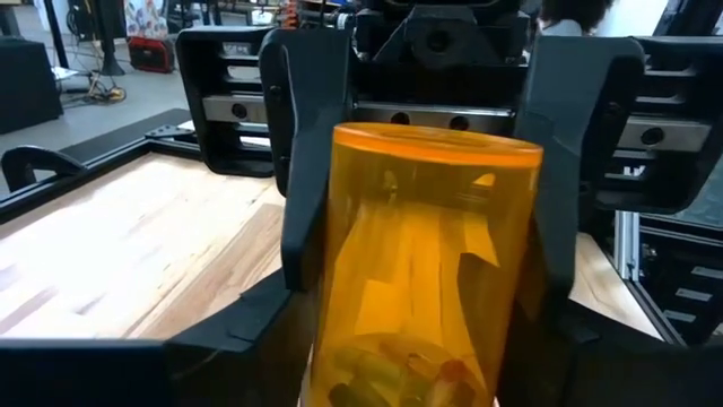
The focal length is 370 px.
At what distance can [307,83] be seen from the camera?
0.336ft

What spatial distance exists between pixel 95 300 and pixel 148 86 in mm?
4209

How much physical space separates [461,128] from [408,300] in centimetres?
6.5

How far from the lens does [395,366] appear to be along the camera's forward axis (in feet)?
0.220

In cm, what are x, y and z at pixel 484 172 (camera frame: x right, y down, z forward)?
(2.1, -0.6, 6.5)

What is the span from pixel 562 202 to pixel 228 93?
0.404 feet

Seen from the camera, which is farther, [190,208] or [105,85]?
[105,85]

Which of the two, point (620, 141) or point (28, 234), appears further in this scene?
point (28, 234)

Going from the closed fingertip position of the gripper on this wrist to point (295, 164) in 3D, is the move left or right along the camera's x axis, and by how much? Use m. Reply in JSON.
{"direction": "left", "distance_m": 0.027}

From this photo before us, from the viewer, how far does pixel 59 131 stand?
257.4 cm

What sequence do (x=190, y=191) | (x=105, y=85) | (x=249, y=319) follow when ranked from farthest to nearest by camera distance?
(x=105, y=85) → (x=190, y=191) → (x=249, y=319)

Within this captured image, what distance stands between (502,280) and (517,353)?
0.017 m

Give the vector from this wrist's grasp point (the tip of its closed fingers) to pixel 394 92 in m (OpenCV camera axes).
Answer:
(0.000, -0.058, 0.014)

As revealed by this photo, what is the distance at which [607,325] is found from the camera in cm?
6.5

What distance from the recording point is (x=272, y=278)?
0.281ft

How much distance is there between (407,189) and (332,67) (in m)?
0.054

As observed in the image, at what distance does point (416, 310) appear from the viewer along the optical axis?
6.7 cm

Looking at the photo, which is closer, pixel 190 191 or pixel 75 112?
pixel 190 191

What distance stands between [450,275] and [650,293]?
691mm

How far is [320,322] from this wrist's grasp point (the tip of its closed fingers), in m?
0.039

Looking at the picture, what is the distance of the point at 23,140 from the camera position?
2.384 m

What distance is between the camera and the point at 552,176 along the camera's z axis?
0.085m

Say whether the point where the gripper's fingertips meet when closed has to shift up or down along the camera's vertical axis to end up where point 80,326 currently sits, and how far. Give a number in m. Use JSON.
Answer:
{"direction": "down", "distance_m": 0.083}

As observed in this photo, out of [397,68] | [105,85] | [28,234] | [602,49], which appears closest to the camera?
[602,49]

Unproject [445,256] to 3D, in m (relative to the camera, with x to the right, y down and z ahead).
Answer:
(0.015, 0.009, 0.067)

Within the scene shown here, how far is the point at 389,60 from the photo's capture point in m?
0.124

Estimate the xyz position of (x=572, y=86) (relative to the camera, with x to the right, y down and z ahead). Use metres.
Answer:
(0.057, -0.033, 0.099)
